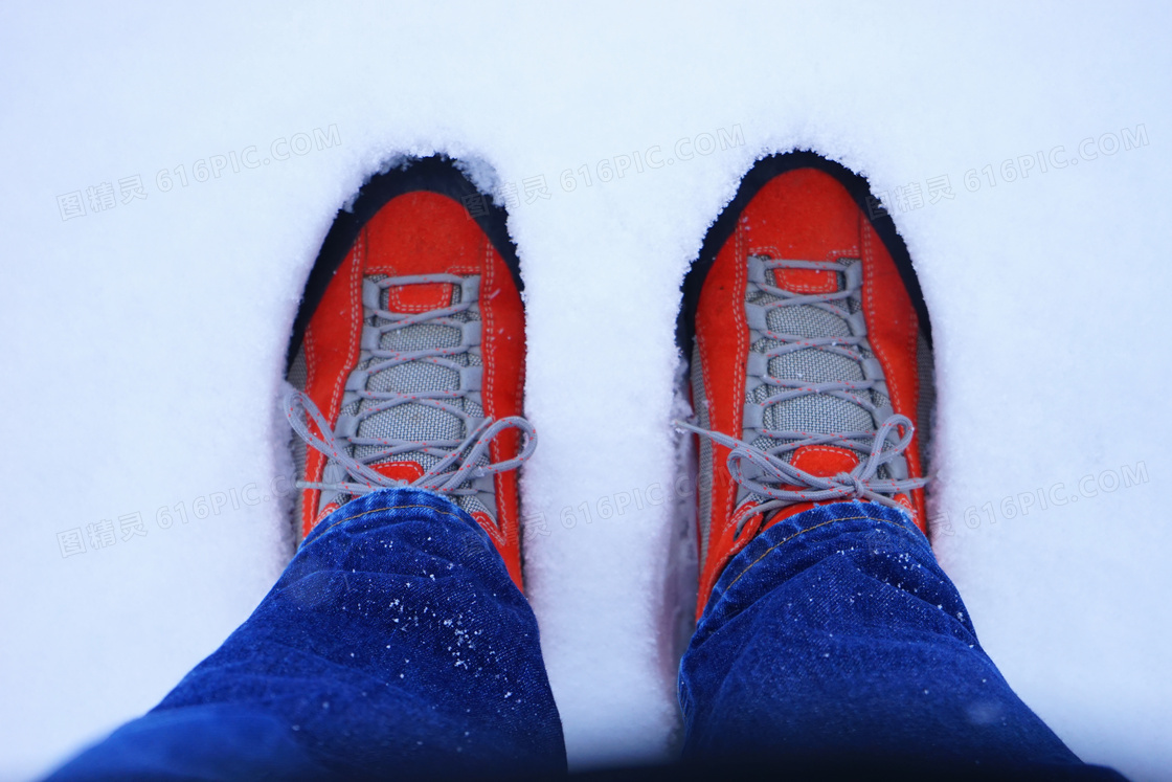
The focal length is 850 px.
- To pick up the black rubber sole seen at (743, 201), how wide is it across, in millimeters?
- Close to 107 millimeters.
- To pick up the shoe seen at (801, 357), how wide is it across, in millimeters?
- Close to 111 millimeters.
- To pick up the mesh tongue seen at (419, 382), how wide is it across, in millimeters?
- Close to 58 millimeters.
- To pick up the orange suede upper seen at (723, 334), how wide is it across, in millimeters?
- Close to 100 millimeters.
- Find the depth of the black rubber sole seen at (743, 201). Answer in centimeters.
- Its depth is about 37.5 centimeters.
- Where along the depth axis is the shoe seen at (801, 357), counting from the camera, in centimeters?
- Around 37.7 centimeters.
